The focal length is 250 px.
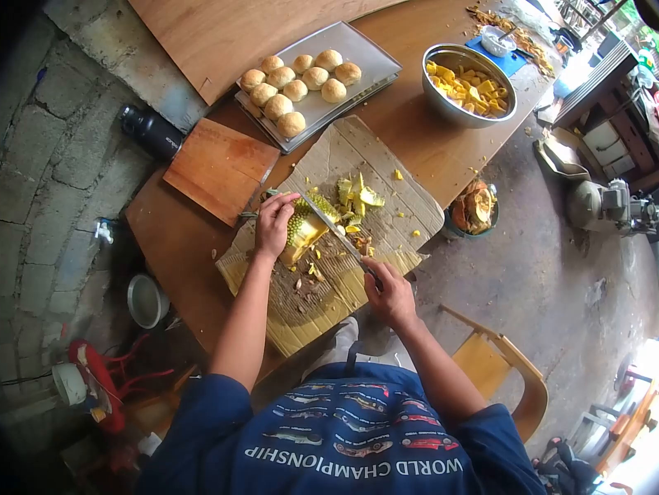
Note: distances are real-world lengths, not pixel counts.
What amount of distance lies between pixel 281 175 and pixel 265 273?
344 millimetres

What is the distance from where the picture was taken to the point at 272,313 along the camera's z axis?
0.650 m

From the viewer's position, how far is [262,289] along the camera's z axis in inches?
18.15

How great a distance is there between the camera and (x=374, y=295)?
0.476 m

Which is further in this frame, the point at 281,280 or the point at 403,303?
the point at 281,280

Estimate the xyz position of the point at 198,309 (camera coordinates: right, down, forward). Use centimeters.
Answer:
(-41.1, 19.0, 69.8)

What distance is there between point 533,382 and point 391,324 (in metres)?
0.821

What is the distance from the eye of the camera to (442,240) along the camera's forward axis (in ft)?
4.709

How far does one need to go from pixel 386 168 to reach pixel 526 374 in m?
0.967

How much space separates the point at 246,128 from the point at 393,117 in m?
0.478

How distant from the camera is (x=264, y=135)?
718 mm

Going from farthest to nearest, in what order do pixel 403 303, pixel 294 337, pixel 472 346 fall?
1. pixel 472 346
2. pixel 294 337
3. pixel 403 303

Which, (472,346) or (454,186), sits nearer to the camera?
(454,186)

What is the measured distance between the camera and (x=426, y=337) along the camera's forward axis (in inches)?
16.75

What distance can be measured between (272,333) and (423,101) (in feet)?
2.783

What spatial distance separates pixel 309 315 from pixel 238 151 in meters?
0.529

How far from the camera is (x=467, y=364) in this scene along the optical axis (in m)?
0.950

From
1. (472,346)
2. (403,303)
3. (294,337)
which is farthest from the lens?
(472,346)

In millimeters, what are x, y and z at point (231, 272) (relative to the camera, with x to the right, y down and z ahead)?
(-269, 67, 655)

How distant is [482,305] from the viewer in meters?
1.387

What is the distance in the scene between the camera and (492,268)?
1410 mm

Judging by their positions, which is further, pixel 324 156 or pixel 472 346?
pixel 472 346

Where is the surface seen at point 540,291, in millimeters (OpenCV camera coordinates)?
(1533, 326, 1358)
